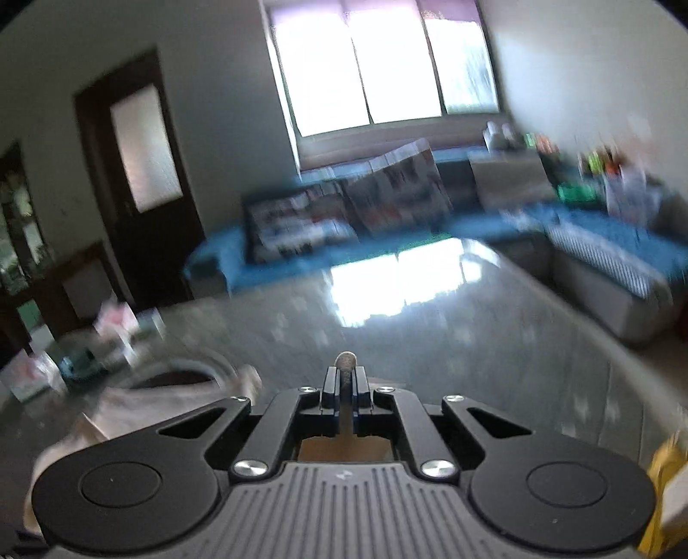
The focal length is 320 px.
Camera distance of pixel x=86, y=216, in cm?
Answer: Around 215.0 cm
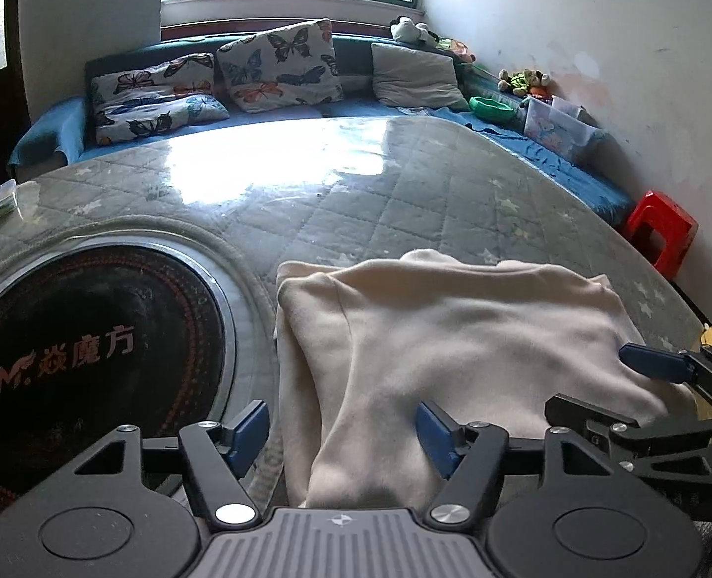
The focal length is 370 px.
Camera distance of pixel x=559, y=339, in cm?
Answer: Around 21.1 cm
